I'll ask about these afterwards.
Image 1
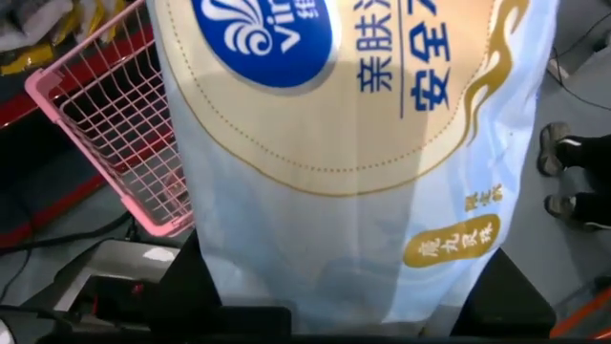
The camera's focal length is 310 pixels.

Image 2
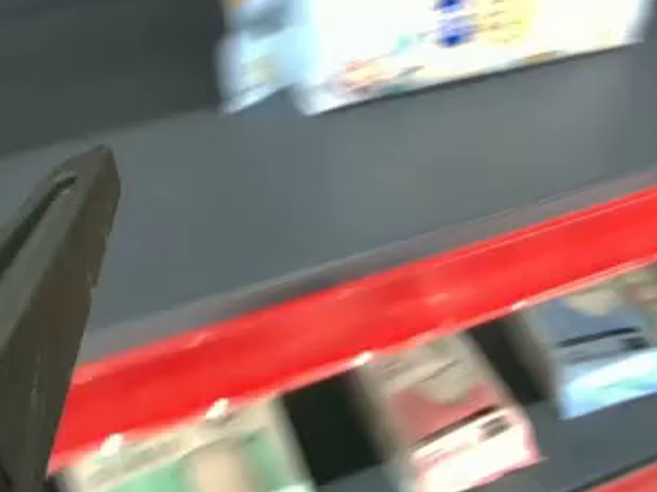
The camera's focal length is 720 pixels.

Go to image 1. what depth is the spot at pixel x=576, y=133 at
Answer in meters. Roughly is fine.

1.40 m

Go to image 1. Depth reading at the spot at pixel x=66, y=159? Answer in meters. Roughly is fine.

0.97 m

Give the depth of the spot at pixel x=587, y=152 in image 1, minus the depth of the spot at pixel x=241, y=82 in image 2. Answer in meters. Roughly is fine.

0.86 m

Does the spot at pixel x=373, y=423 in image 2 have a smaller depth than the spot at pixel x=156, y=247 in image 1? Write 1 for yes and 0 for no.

1

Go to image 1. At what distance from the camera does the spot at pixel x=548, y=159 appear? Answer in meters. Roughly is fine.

1.32 m

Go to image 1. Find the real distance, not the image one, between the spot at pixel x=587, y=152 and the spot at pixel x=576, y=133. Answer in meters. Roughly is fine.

0.22 m

